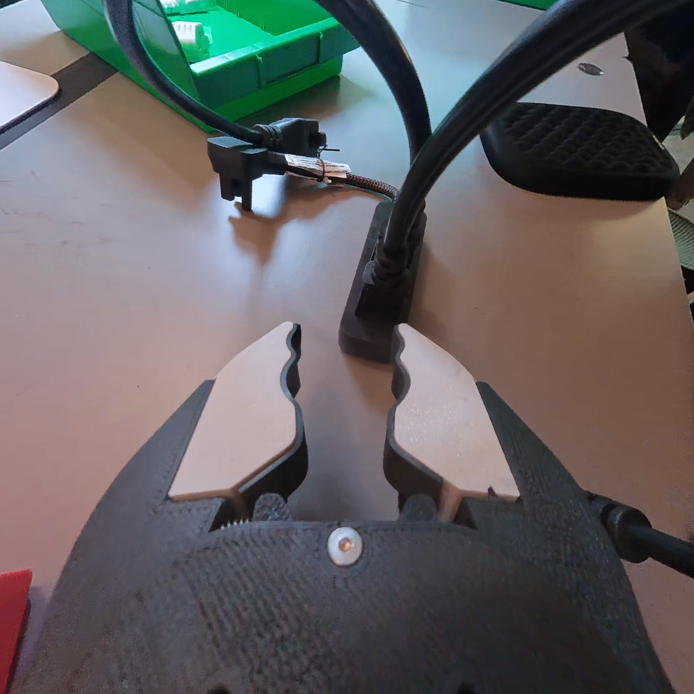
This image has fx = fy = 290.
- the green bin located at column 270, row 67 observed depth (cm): 25.8
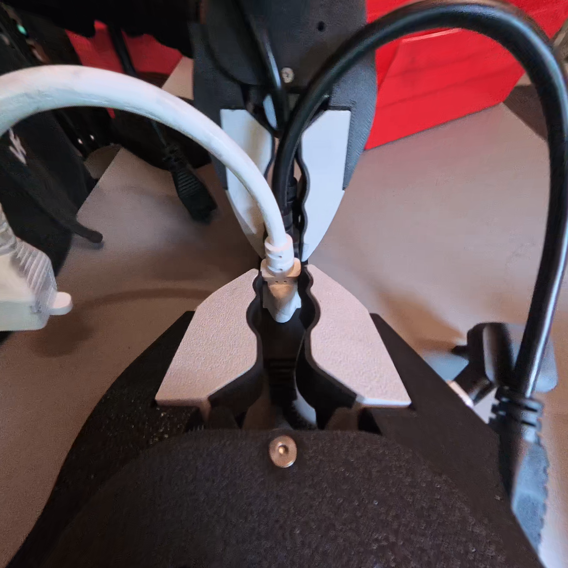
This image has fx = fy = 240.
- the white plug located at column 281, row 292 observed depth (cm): 13.7
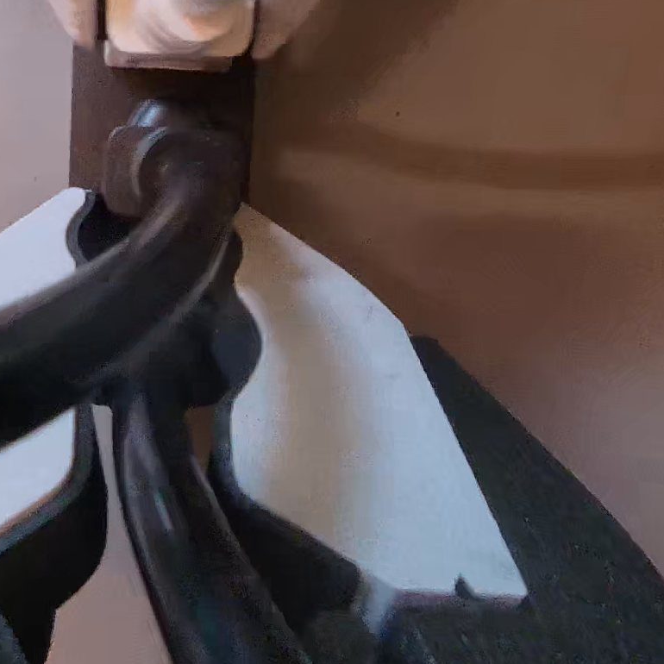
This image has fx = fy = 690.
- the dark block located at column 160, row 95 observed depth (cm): 12.4
